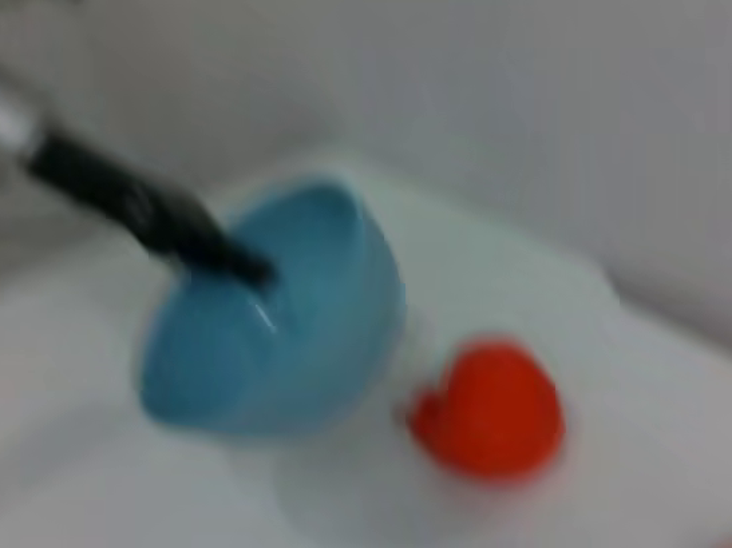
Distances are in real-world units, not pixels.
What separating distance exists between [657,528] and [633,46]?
0.256 meters

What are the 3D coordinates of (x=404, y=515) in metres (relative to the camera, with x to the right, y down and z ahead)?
(0.020, 0.124, 0.415)

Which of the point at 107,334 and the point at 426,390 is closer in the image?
the point at 426,390

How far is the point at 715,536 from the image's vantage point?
0.369m

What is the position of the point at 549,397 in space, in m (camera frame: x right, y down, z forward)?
(0.096, 0.065, 0.422)

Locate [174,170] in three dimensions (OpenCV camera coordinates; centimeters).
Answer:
(-28.3, -15.3, 120.5)

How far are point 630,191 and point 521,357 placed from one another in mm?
154

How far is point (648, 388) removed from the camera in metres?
0.453

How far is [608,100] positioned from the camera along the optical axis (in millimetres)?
487

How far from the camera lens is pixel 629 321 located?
503 millimetres

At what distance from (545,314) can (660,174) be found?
0.112 meters

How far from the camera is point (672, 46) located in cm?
43.2

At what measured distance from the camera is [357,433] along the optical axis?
471 millimetres

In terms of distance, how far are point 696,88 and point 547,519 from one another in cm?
23.7

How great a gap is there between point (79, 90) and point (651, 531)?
1048mm

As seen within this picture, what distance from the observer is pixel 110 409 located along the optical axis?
539mm

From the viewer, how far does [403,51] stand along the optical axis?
63.5 cm

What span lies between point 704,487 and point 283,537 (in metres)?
0.211

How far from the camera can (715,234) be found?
468 mm

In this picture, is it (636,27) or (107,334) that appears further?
(107,334)

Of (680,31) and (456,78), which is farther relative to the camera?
(456,78)
